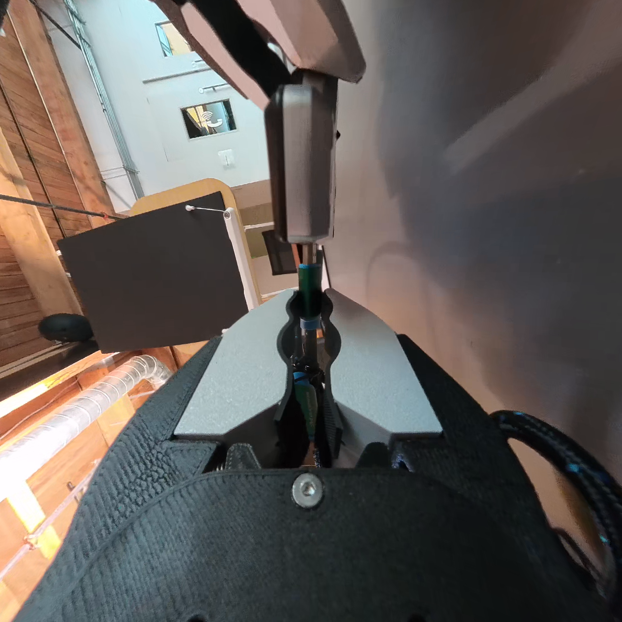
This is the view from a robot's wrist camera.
The photo places the spot at (x=404, y=367) at a depth of 3.2 inches.
In camera coordinates, the spot at (x=245, y=403) has a depth of 2.8 inches.
Checking the spot at (x=533, y=232) against the spot at (x=125, y=4), the one with less depth is the spot at (x=533, y=232).
The additional distance from the camera to the spot at (x=437, y=235), beyond the spot at (x=454, y=516), is 2.3 inches.
The spot at (x=186, y=345) sits 23.4 inches from the camera.
A straight line from the spot at (x=404, y=367) to the spot at (x=125, y=4) would be 247.8 inches long.
Between the spot at (x=454, y=516) and the spot at (x=245, y=403), the distance is 2.0 inches.
